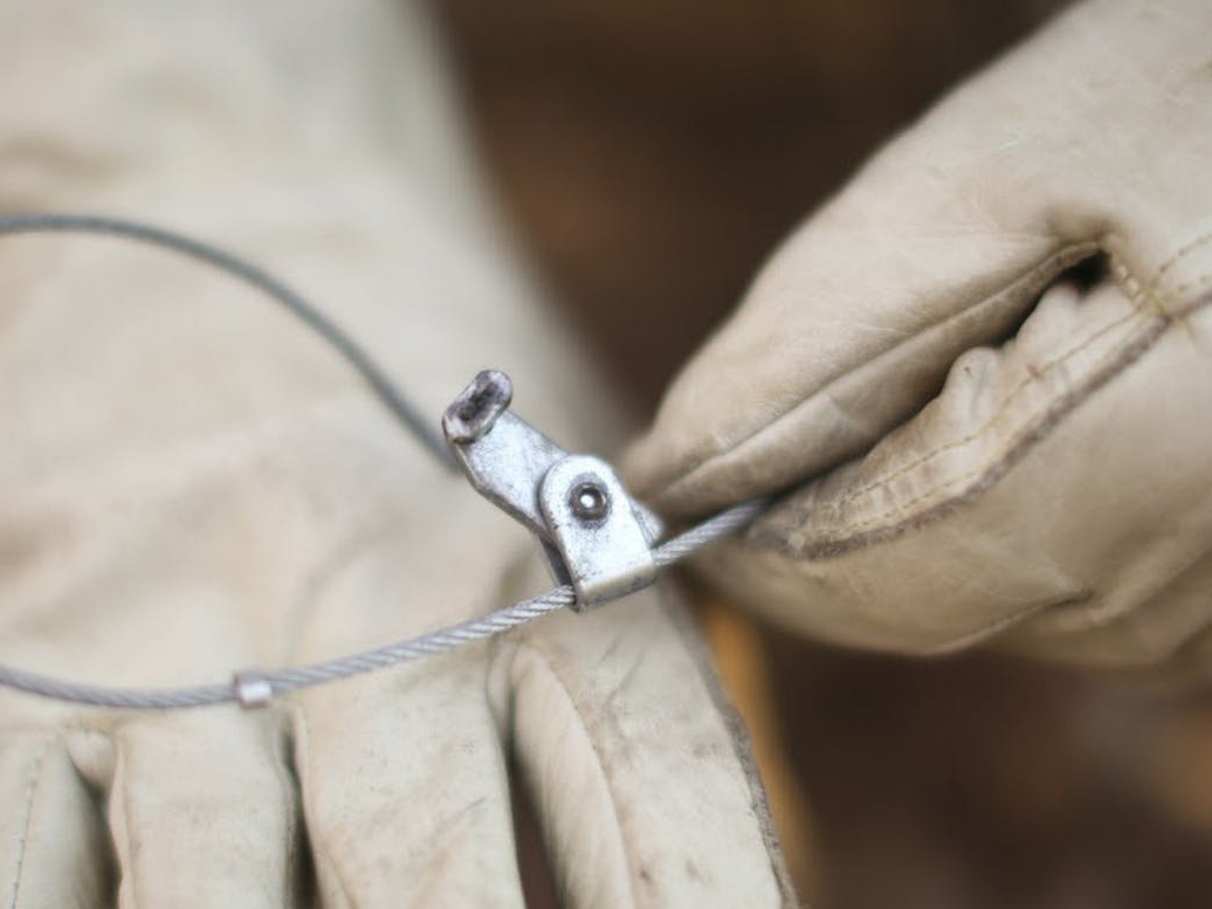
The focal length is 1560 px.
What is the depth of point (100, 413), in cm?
32.5
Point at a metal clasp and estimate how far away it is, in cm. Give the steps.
Position in the image: (553, 494)
Opposite edges: (458, 397), (646, 585)
Size in pixels = sqrt((646 - 458)^2 + (585 - 397)^2) = 266 px
Real size: about 4.4 cm
Depth = focal length * real size / size in pixels = 1560 * 4.4 / 266 = 25.8 cm
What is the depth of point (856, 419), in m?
0.261
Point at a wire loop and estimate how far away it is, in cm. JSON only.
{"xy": [103, 694], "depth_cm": 26.2}
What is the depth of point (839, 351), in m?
0.255
